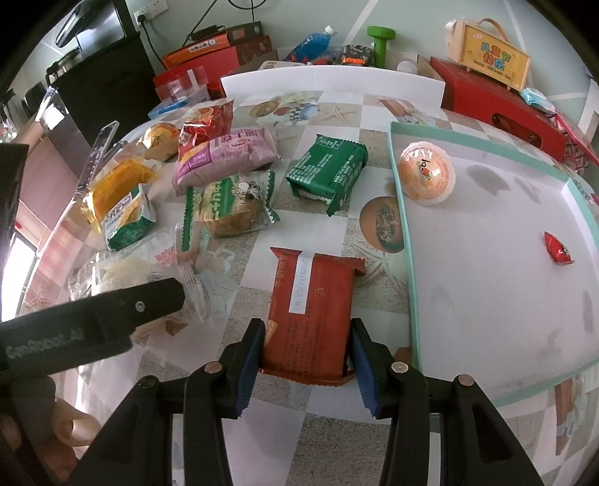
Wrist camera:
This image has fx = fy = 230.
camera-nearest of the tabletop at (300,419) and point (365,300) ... The tabletop at (300,419).
